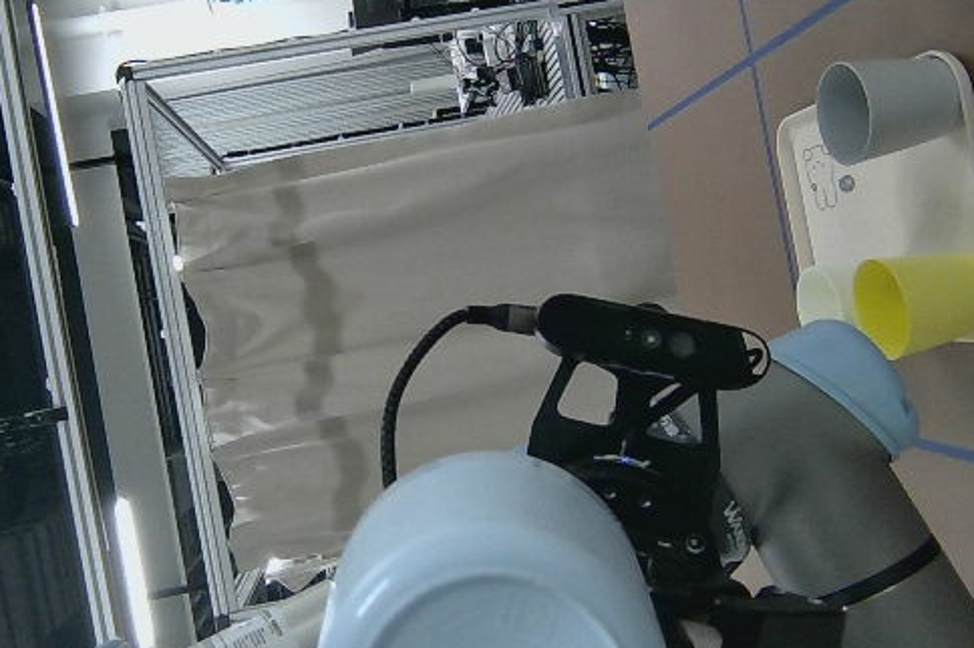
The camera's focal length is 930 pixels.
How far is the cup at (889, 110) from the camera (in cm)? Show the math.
True span ≈ 6.5 cm
Edges: (885, 61), (893, 151)
Span in the image = √((893 − 885)² + (151 − 61)²) = 90 px
Distance from the camera = focal length × true span / span in the image = 930 × 6.5 / 90 = 67.2 cm
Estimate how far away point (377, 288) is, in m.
1.966
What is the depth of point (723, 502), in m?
0.438
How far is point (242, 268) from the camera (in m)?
1.958
